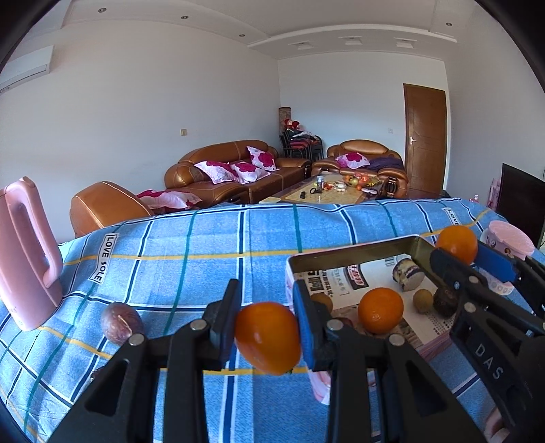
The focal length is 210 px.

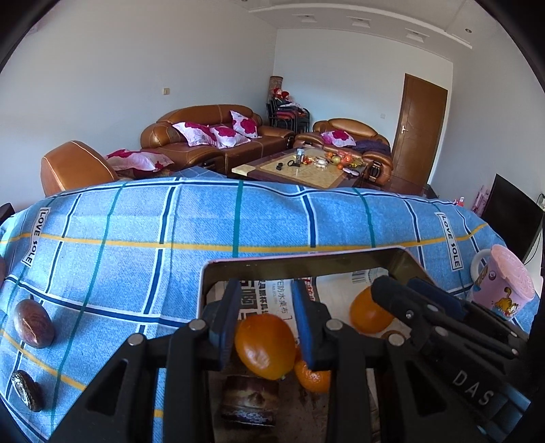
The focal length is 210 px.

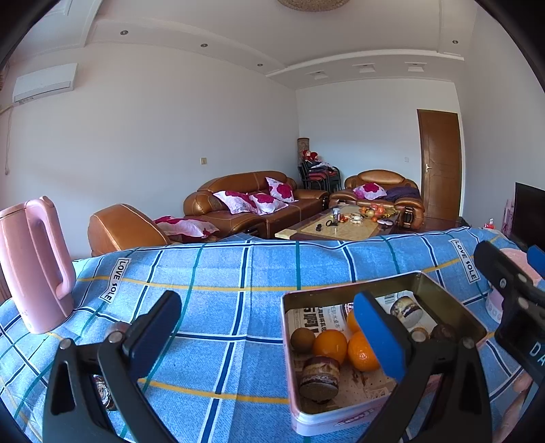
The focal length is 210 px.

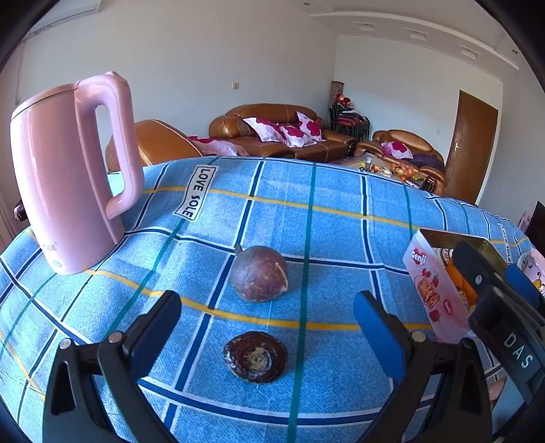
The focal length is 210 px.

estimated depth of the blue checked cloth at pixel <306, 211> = 26.1 centimeters
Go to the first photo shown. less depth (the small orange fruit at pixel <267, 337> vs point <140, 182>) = the small orange fruit at pixel <267, 337>
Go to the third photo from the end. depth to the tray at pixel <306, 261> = 17.3 centimeters
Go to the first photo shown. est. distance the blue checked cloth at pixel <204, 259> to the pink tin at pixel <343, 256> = 17.9 centimeters
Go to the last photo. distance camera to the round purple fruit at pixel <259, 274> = 15.1 centimeters
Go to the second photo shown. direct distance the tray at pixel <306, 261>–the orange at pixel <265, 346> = 8.9 centimeters
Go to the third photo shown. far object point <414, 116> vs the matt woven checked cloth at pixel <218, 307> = point <414, 116>
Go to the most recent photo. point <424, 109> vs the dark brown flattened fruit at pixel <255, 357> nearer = the dark brown flattened fruit at pixel <255, 357>
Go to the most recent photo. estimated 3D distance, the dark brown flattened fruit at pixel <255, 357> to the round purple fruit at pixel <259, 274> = 6.0 centimeters
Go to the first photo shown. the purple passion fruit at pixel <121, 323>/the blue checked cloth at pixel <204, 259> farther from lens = the blue checked cloth
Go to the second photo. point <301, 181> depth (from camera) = 128.0 centimeters
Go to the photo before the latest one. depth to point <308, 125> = 405.3 centimeters
